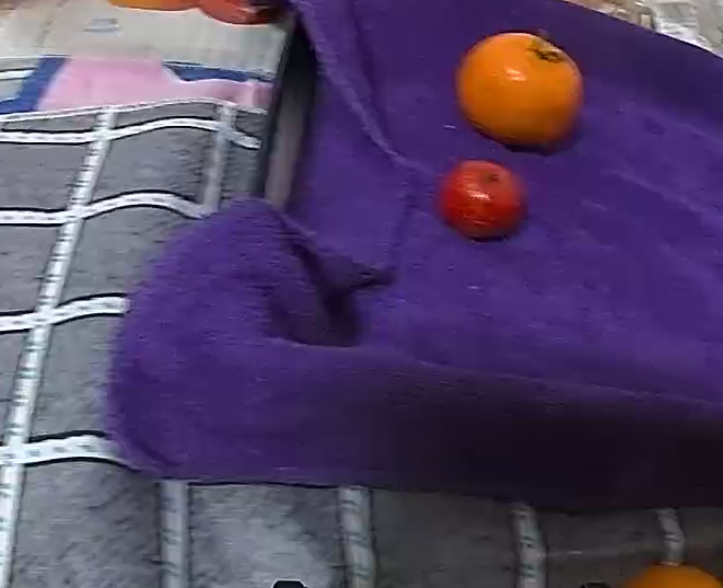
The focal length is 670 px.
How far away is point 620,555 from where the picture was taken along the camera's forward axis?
15.1 centimetres

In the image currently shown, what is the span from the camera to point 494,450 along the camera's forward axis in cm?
14.2

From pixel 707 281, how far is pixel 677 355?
0.140ft

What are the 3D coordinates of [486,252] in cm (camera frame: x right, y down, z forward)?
(3.7, -1.3, 20.3)

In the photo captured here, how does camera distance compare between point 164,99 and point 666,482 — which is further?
point 164,99

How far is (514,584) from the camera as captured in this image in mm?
143

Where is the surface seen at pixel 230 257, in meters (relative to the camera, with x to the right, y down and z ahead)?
(-0.027, -0.008, 0.138)

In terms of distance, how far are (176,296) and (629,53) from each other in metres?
0.238

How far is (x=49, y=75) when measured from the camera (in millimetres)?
230

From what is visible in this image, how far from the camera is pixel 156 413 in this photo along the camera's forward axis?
13.6cm

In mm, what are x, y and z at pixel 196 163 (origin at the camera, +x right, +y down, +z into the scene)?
(-51, -42, 204)

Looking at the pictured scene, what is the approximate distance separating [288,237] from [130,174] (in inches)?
2.90

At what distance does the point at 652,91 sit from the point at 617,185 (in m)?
0.075

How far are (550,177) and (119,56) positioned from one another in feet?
0.559

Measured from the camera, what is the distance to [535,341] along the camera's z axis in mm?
184

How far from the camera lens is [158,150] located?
20.5 centimetres

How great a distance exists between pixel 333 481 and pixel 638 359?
101 mm

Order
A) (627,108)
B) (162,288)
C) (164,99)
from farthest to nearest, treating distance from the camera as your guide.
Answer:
(627,108) → (164,99) → (162,288)

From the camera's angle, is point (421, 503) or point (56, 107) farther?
point (56, 107)

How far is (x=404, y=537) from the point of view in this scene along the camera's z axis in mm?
146

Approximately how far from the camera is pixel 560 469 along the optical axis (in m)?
0.147

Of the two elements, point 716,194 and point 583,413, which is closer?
point 583,413

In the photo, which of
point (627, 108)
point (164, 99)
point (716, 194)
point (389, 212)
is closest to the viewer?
point (389, 212)
